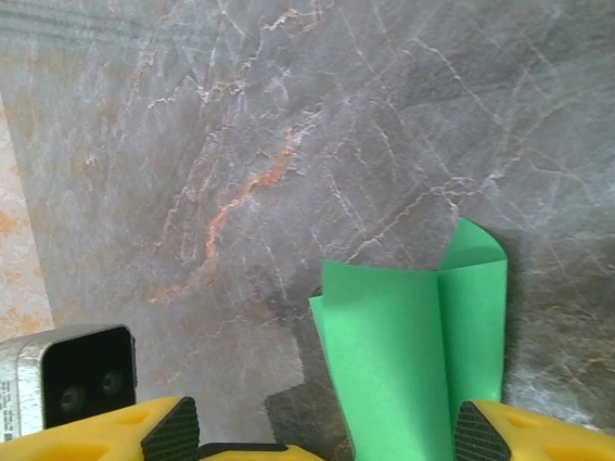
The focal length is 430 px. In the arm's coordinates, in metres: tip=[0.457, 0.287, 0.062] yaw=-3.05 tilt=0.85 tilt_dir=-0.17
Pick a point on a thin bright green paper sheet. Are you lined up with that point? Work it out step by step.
Thin bright green paper sheet: at (413, 338)
Going straight down, the gripper lands at: (386, 382)
Offset right in the image ≈ 0.003 m
Offset up in the image ≈ 0.012 m
Image right, in the arm's axes = (cos(yaw), sin(yaw)) = (cos(-3.05), sin(-3.05)) = (-0.996, -0.091)
Image up, in the arm's axes = (-sin(yaw), cos(yaw)) = (0.091, -0.996)
Move = offset right · image right + offset up · image up = 0.003 · (-0.996, -0.091) + 0.012 · (0.091, -0.996) = (-0.002, -0.012) m
New position = tip + move = (0.457, 0.287) + (-0.002, -0.012) = (0.455, 0.275) m
Distance to move = √((-0.002)² + (-0.012)²) = 0.012 m
Lined up (within 0.02 m)? 0.012 < 0.02, so yes
